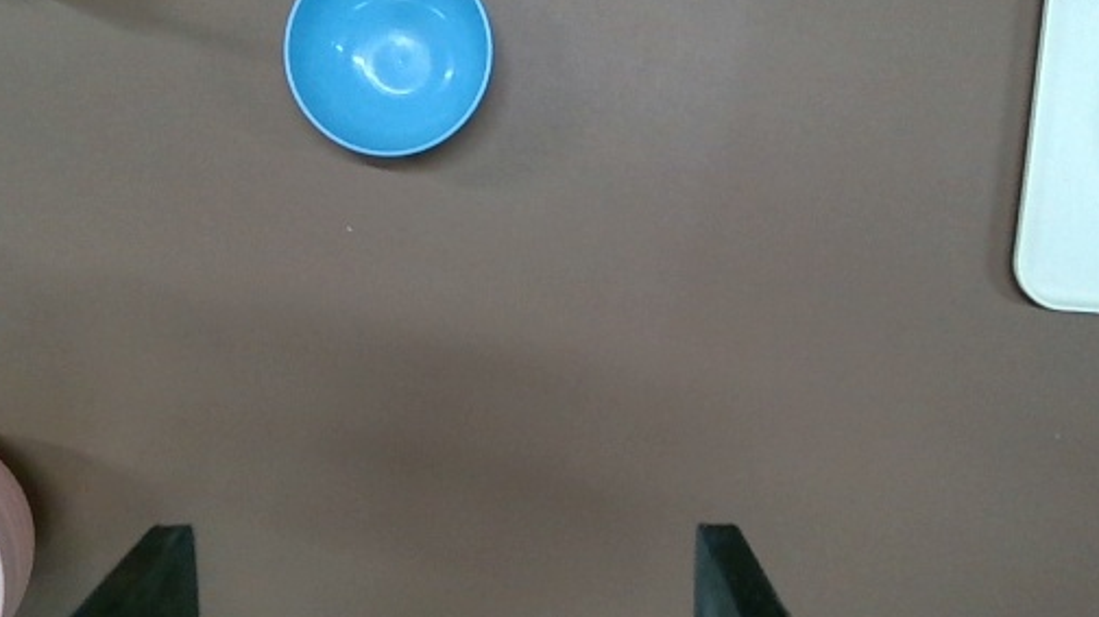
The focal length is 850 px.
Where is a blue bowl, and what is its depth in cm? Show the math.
Pixel: (391, 49)
Opposite edges: (284, 51), (491, 51)
Span in the image = 491 - 284 = 207 px
Physical span ≈ 13.5 cm
Distance = focal length · physical span / span in the image = 850 · 13.5 / 207 = 55.4 cm
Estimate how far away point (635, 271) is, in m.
0.596
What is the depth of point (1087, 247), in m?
0.579
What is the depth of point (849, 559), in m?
0.603
